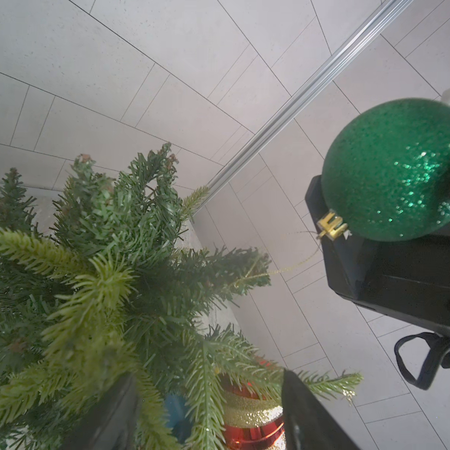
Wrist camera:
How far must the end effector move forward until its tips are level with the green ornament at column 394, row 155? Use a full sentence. Only counting the approach direction, the green ornament at column 394, row 155 is forward of the fingertip plane by 3.4 centimeters.
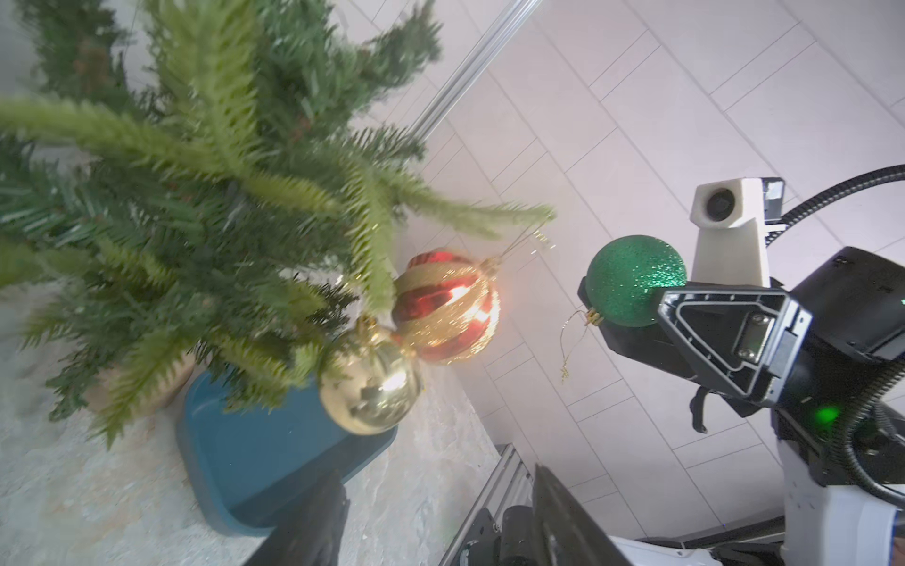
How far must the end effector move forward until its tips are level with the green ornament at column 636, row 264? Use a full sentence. Only counting the approach direction, the green ornament at column 636, row 264 is forward of the fingertip plane by 11.6 centimeters.
